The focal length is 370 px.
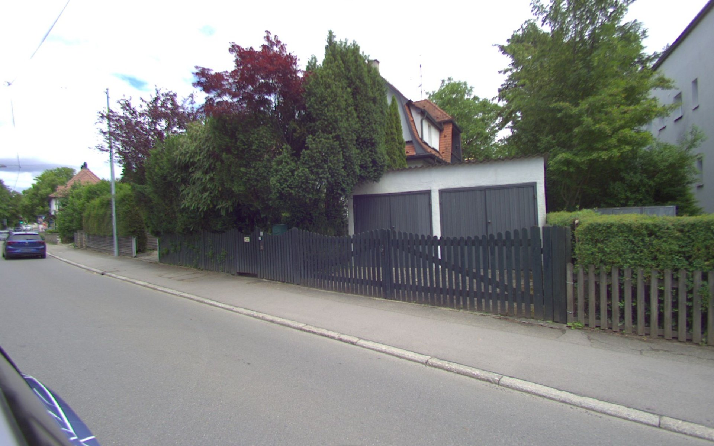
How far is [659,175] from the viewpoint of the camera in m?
10.6

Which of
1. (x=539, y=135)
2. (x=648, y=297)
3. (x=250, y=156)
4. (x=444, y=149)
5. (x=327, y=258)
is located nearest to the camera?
(x=648, y=297)

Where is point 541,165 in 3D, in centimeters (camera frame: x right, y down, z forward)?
(461, -133, 901)

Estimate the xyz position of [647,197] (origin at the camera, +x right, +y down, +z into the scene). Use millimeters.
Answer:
(8552, -688, 10733)

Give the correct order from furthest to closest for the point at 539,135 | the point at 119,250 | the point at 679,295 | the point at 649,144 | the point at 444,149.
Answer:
the point at 444,149 > the point at 119,250 > the point at 539,135 > the point at 649,144 > the point at 679,295

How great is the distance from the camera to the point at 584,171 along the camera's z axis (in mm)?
10944

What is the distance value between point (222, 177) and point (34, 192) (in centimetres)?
8965

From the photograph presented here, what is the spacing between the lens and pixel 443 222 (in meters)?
10.0

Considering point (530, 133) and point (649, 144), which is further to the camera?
point (530, 133)

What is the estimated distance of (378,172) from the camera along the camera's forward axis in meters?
9.97

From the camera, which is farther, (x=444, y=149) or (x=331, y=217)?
(x=444, y=149)

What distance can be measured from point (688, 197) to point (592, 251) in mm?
8390

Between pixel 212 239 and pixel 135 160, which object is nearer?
pixel 212 239

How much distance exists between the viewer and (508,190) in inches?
369

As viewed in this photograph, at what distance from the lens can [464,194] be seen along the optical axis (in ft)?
32.1

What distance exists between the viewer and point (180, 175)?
11344 millimetres

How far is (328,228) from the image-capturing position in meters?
10.1

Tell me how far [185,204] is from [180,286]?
120 inches

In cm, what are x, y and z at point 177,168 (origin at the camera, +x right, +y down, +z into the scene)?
(-531, -157, 1131)

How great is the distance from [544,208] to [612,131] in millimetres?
2802

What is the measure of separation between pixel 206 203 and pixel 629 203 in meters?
12.3

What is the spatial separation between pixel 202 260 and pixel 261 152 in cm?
545

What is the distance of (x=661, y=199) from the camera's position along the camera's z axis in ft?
36.0
